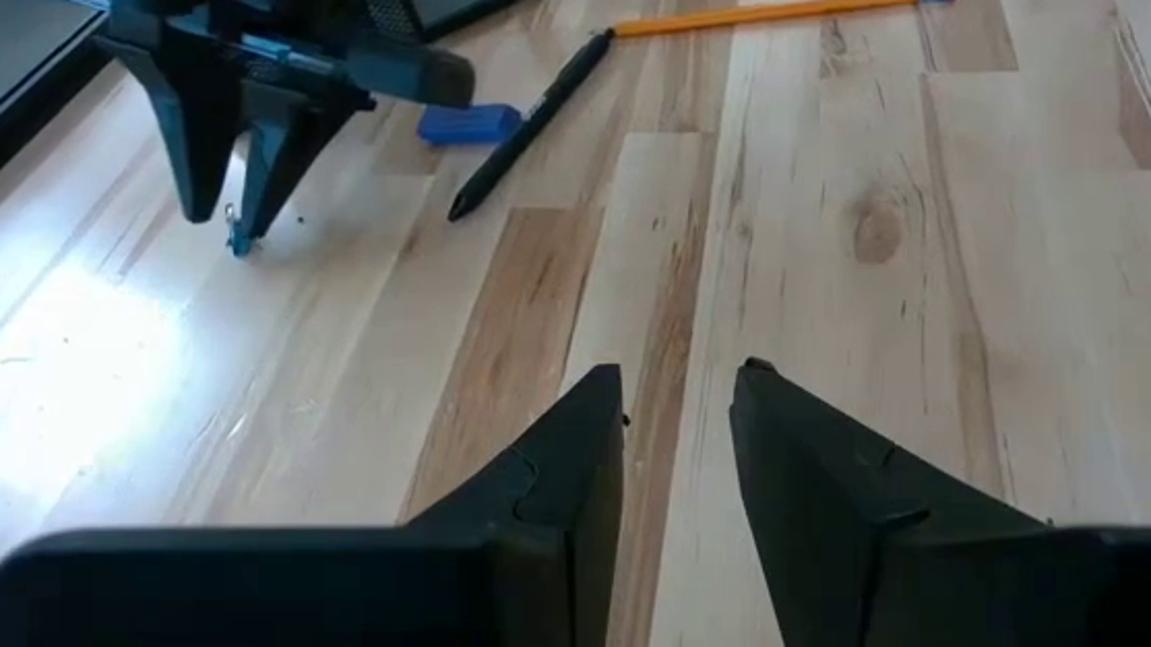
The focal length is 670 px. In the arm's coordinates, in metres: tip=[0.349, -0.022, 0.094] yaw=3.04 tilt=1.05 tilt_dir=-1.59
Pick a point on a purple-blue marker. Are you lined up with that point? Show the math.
Purple-blue marker: at (468, 122)
Where the gripper would land if lowered straight down: (720, 580)
Error right in the picture: about -0.100 m
Error up in the picture: about 0.208 m
Picture right, in the arm's axes = (cos(yaw), sin(yaw)) = (cos(3.04), sin(3.04)) = (-0.995, 0.101)
Picture up, in the arm's axes = (-sin(yaw), cos(yaw)) = (-0.101, -0.995)
Move = error right * picture right + error up * picture up = -0.100 * (-0.995, 0.101) + 0.208 * (-0.101, -0.995) = (0.078, -0.217) m
New position = tip + move = (0.349, -0.022) + (0.078, -0.217) = (0.427, -0.239) m
Length of the move = sqrt(0.078^2 + (-0.217)^2) = 0.231 m
Lined up (within 0.02 m)? 0.231 >= 0.02, so no
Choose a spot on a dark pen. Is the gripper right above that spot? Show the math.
Dark pen: at (530, 127)
Where the gripper would land if lowered straight down: (720, 580)
Error right in the picture: about -0.070 m
Error up in the picture: about 0.202 m
Picture right, in the arm's axes = (cos(yaw), sin(yaw)) = (cos(3.04), sin(3.04)) = (-0.995, 0.101)
Picture up, in the arm's axes = (-sin(yaw), cos(yaw)) = (-0.101, -0.995)
Move = error right * picture right + error up * picture up = -0.070 * (-0.995, 0.101) + 0.202 * (-0.101, -0.995) = (0.049, -0.208) m
New position = tip + move = (0.349, -0.022) + (0.049, -0.208) = (0.398, -0.230) m
Length of the move = sqrt(0.049^2 + (-0.208)^2) = 0.214 m
Lined up (within 0.02 m)? 0.214 >= 0.02, so no
